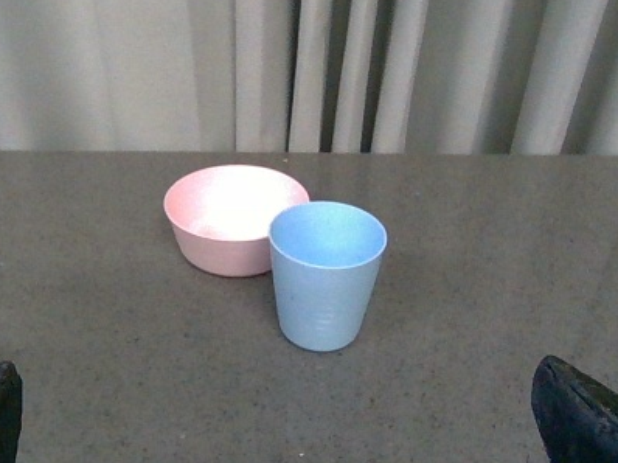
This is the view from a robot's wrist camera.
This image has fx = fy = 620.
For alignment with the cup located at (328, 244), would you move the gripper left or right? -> right
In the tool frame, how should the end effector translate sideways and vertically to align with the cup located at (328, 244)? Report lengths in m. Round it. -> right by 0.07, down by 0.16
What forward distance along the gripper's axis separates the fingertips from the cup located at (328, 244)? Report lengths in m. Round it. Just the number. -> 0.30
